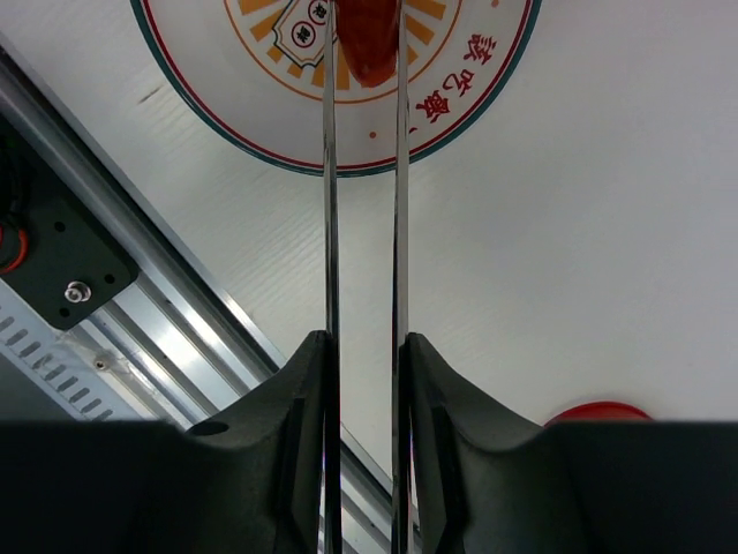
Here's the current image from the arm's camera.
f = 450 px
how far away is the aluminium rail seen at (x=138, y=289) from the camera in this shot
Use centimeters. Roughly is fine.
approx. 29 centimeters
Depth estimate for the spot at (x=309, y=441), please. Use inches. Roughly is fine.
approx. 3 inches
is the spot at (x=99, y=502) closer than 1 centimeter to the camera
no
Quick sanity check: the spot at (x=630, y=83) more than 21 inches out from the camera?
no
